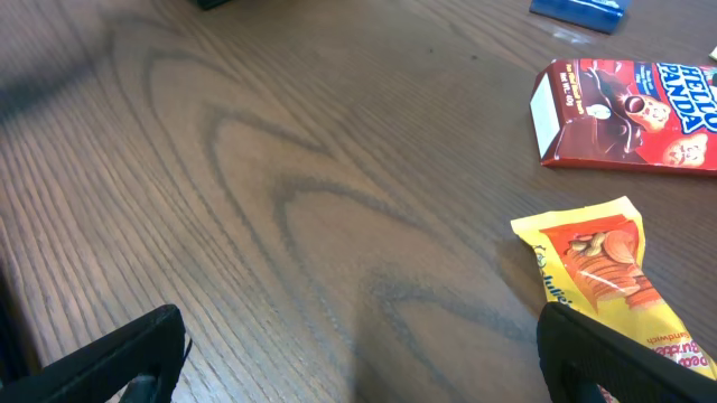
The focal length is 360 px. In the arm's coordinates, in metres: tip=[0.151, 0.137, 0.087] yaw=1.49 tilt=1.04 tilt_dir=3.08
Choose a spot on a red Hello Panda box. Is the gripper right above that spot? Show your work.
Red Hello Panda box: at (623, 112)
Where the gripper would land: (363, 389)
Offset right in the picture ≈ 0.155 m
Offset up in the picture ≈ 0.140 m
Picture right, in the arm's axes = (cos(yaw), sin(yaw)) = (cos(1.49), sin(1.49)) = (0.081, 0.997)
Picture up, in the arm's axes = (-sin(yaw), cos(yaw)) = (-0.997, 0.081)
Move = offset right * picture right + offset up * picture up = 0.155 * (0.081, 0.997) + 0.140 * (-0.997, 0.081) = (-0.127, 0.166) m
Goal = tip + move = (0.151, 0.137) + (-0.127, 0.166) = (0.024, 0.303) m
Length of the move = sqrt((-0.127)^2 + 0.166^2) = 0.209 m
Lined up (within 0.02 m)? 0.209 >= 0.02, so no
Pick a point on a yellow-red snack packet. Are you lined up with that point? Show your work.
Yellow-red snack packet: at (586, 241)
Where the gripper would land: (363, 389)
Offset right in the picture ≈ 0.116 m
Offset up in the picture ≈ 0.065 m
Picture right, in the arm's axes = (cos(yaw), sin(yaw)) = (cos(1.49), sin(1.49)) = (0.081, 0.997)
Picture up, in the arm's axes = (-sin(yaw), cos(yaw)) = (-0.997, 0.081)
Move = offset right * picture right + offset up * picture up = 0.116 * (0.081, 0.997) + 0.065 * (-0.997, 0.081) = (-0.055, 0.121) m
Goal = tip + move = (0.151, 0.137) + (-0.055, 0.121) = (0.096, 0.258) m
Length of the move = sqrt((-0.055)^2 + 0.121^2) = 0.133 m
Lined up (within 0.02 m)? 0.133 >= 0.02, so no
